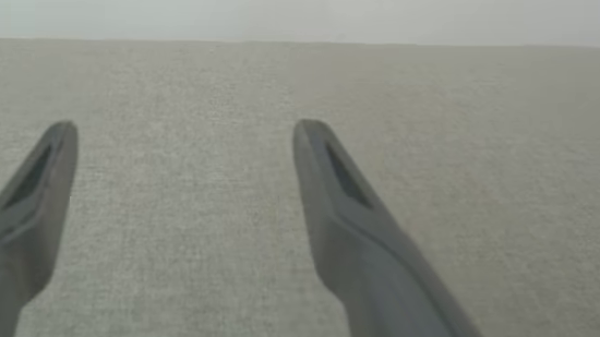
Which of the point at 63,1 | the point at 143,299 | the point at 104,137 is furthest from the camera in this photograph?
the point at 63,1

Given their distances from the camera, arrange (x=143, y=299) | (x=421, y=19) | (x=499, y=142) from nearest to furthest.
(x=143, y=299)
(x=499, y=142)
(x=421, y=19)

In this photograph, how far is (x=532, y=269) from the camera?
242 mm

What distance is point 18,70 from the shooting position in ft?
1.012

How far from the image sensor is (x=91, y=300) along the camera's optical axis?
18.4 cm

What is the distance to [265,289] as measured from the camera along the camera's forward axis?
20.4 cm

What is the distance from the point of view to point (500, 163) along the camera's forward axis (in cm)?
30.1

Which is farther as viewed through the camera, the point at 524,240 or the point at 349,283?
the point at 524,240

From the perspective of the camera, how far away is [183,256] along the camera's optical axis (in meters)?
0.208

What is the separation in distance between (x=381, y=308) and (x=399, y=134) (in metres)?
0.237

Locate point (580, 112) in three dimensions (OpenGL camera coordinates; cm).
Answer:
(17.0, 3.6, -36.9)

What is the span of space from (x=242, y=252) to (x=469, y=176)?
0.428ft

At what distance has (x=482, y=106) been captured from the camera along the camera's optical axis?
0.355 metres

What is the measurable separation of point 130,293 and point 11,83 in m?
0.181

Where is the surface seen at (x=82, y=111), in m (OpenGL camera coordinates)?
(-0.119, 0.031, -0.273)

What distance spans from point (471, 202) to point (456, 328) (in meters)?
0.206

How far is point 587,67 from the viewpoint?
0.450 metres

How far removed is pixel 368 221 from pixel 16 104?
256 millimetres

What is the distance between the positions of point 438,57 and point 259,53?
13.8 centimetres

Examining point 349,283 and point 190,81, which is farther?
point 190,81

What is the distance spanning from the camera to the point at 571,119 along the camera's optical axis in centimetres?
35.8

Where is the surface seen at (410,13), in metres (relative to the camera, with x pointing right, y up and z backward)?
(0.119, 0.171, -0.608)

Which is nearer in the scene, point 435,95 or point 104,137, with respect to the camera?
point 104,137
